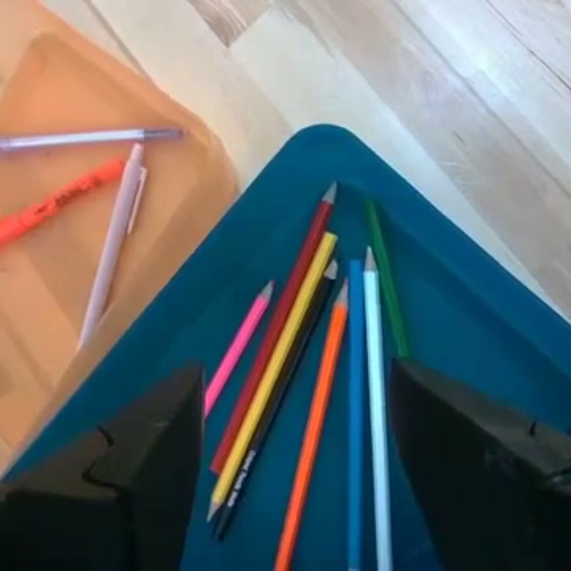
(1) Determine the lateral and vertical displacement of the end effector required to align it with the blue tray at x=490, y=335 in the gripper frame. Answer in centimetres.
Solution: Right: 11.0 centimetres; down: 5.5 centimetres
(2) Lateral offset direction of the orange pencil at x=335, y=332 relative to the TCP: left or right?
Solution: Right
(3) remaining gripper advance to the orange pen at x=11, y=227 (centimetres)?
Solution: 21.8 centimetres
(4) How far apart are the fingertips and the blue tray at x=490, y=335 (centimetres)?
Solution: 18.1 centimetres
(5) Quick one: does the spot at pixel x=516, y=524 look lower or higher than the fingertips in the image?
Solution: Lower
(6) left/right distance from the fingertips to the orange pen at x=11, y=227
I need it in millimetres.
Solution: Left: 157 millimetres
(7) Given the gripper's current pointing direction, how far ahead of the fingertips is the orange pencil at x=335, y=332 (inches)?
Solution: 5.7 inches
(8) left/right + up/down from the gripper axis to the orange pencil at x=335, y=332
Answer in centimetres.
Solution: Right: 3.5 centimetres; down: 5.8 centimetres
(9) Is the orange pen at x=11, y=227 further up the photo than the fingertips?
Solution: Yes
